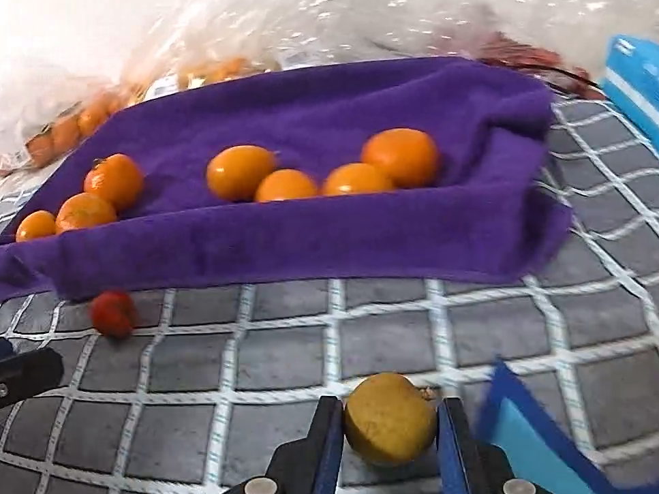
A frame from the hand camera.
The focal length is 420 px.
The real-world width of the yellow-green fruit is close to 26mm.
Along the camera's viewing axis, the yellow-green fruit is 112mm out.
